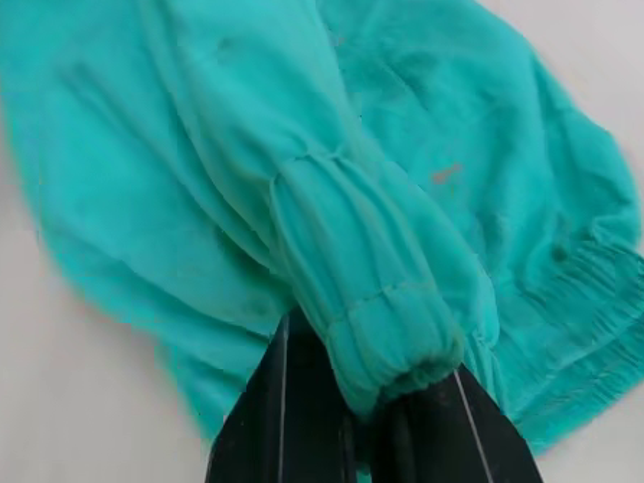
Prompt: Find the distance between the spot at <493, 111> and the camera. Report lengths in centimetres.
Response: 19.3

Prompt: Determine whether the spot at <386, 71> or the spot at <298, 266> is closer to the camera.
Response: spot at <298, 266>

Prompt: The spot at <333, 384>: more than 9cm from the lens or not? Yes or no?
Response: no

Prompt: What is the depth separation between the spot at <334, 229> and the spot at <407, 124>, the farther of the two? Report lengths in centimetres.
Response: 12.9

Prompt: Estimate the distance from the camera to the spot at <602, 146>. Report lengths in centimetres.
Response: 18.4

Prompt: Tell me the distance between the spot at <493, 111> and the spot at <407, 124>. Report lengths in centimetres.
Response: 2.9

